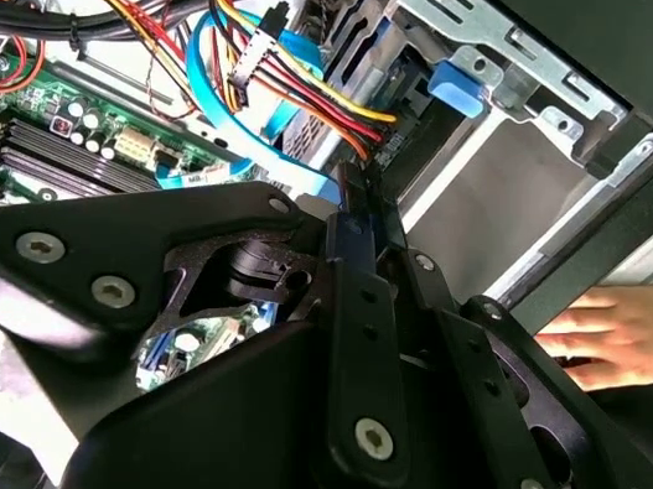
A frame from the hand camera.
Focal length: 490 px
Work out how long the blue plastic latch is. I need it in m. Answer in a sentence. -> I'd put the blue plastic latch at 0.017 m.
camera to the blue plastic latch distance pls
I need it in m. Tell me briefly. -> Roughly 0.140 m from the viewpoint.
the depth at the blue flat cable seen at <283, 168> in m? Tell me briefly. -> 0.152 m or so.
